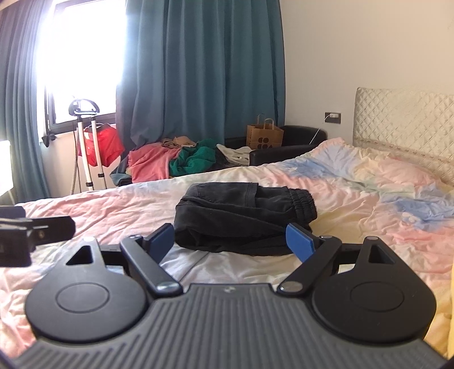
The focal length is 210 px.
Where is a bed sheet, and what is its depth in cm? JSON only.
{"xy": [365, 192], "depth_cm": 65.3}
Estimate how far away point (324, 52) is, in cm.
141.4
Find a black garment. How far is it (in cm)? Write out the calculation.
Location: (241, 218)
Endpoints: (176, 212), (308, 223)
Size in the image = √((308 − 176)² + (223 − 212)²) = 132 px
Physical size ≈ 28.9 cm
Distance from the camera = focal length × physical size ÷ size in the image = 210 × 28.9 ÷ 132 = 46.0 cm
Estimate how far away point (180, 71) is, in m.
1.58
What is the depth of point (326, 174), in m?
0.89
